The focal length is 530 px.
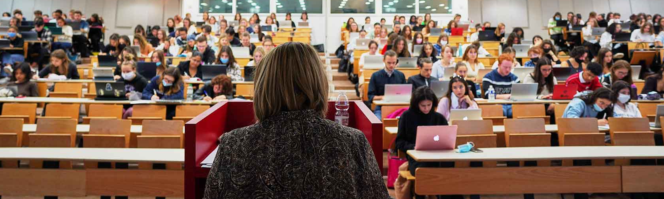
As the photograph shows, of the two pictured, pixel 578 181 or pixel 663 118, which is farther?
pixel 663 118

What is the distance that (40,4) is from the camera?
1806cm

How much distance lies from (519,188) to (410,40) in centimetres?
854

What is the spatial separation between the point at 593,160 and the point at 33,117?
558 cm

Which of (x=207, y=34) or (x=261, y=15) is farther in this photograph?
(x=261, y=15)

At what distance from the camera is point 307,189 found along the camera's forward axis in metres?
1.26

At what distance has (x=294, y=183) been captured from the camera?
4.12 ft

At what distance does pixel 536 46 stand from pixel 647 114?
3798mm

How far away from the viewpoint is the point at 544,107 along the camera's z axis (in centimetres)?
619

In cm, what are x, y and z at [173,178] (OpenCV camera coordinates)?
(-107, 53, 359)

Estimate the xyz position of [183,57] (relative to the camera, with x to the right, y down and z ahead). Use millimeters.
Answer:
(-2711, -763, 9651)

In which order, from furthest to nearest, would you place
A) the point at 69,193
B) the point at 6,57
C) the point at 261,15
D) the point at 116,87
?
the point at 261,15 > the point at 6,57 > the point at 116,87 > the point at 69,193

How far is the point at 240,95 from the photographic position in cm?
647

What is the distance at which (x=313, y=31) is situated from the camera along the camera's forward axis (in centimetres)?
1737

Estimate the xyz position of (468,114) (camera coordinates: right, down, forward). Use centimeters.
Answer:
(132, 14, 514)

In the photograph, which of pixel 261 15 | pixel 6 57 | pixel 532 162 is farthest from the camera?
pixel 261 15

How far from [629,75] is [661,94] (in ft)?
2.09

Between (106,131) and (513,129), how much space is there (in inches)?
140

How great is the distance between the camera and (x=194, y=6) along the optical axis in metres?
17.2

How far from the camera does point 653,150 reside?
3.85 m

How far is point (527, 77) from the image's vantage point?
7.22 metres

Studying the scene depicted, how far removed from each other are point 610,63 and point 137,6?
17165 millimetres

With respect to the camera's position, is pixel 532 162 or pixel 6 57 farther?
pixel 6 57
